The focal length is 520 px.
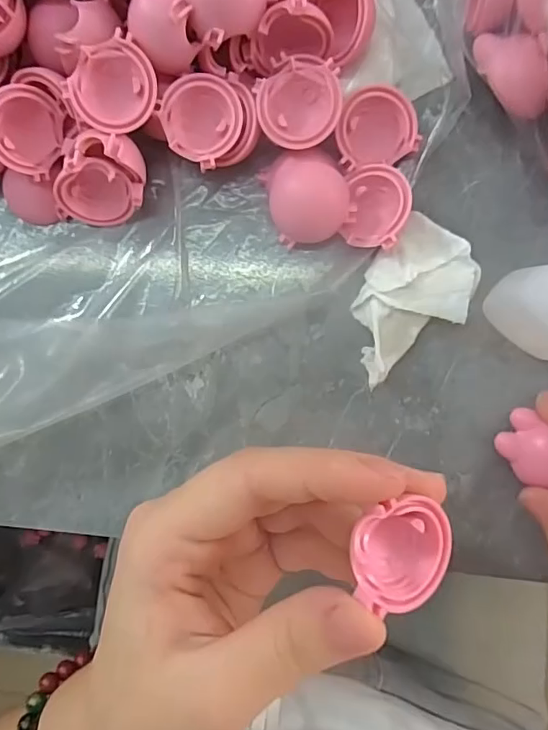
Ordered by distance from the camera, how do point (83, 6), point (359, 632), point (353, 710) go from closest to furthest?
point (359, 632), point (83, 6), point (353, 710)

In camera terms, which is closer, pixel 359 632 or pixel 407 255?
pixel 359 632

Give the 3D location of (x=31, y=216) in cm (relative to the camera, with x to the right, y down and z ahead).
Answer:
(-10.0, -6.1, 20.4)

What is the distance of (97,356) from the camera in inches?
7.98

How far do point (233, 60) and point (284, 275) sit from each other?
0.265 ft

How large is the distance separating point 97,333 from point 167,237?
1.87 inches

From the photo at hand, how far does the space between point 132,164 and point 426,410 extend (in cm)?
14.5

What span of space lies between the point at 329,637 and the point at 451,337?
0.117 m

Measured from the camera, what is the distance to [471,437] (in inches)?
7.97

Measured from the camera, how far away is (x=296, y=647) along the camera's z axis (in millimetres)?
138

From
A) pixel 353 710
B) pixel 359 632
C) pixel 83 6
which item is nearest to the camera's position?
pixel 359 632

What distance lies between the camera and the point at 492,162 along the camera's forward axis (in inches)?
7.96

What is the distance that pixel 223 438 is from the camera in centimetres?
20.7

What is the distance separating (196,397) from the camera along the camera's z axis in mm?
207

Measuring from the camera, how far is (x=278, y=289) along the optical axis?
204 millimetres

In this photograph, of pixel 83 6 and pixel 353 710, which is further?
pixel 353 710

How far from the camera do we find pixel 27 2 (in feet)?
0.581

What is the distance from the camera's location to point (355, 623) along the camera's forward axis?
13.4cm

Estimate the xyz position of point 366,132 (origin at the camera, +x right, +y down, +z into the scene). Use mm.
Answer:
(34, -88, 194)

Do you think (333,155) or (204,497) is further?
(333,155)

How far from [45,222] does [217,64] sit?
92 mm

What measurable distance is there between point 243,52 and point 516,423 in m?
0.169

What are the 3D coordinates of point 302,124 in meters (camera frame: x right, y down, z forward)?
(0.010, -0.089, 0.189)
